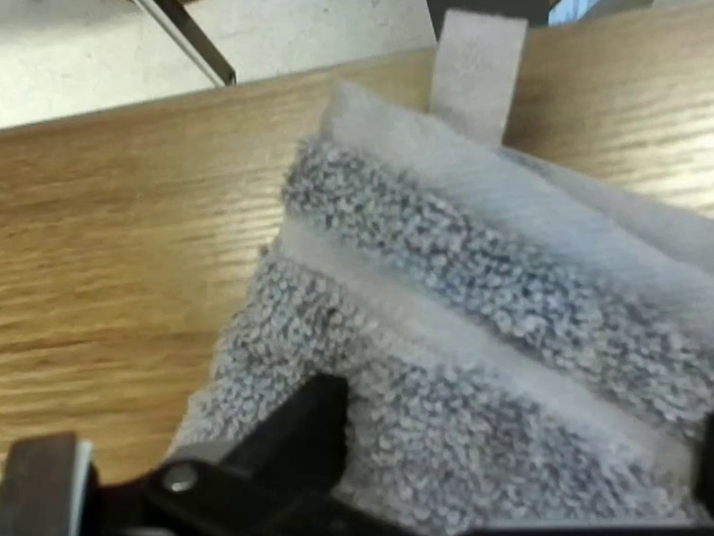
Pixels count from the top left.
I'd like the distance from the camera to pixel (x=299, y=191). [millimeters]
166 mm from the camera.

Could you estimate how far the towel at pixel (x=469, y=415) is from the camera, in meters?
The camera is 0.120 m from the towel at pixel (x=469, y=415).

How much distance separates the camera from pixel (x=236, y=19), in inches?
Maybe 43.0 in.

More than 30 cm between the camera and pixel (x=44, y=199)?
no

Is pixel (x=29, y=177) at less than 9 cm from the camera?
no

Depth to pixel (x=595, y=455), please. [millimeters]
About 124 mm.

